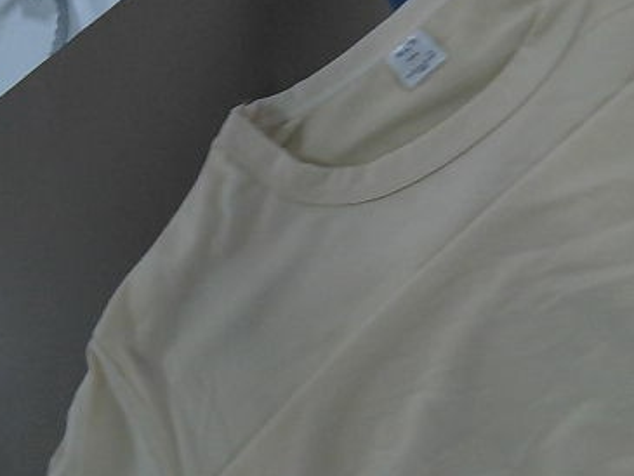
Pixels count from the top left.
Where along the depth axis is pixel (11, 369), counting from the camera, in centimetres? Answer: 43.3 centimetres
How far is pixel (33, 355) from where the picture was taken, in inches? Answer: 16.9 inches
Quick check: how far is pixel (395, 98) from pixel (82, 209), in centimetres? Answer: 18.3 centimetres
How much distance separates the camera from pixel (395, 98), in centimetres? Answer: 37.7 centimetres
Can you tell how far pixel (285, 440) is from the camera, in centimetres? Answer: 35.9 centimetres
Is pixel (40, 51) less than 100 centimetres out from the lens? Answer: yes
